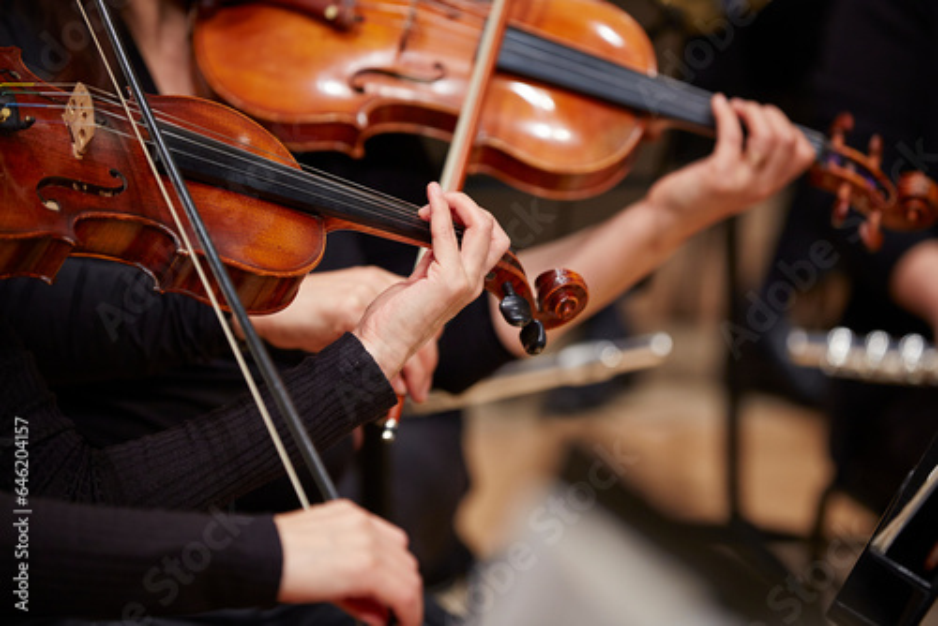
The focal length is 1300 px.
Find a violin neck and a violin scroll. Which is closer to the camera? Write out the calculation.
Violin neck: pixel (614, 83), depth ≈ 98.4 cm
Violin scroll: pixel (548, 300), depth ≈ 76.7 cm
Comparison: 76.7 < 98.4
Closer to the camera: violin scroll
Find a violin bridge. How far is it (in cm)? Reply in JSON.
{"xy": [79, 120], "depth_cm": 69.1}
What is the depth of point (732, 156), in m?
0.987
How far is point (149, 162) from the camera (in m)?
0.703
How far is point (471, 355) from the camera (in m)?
0.963
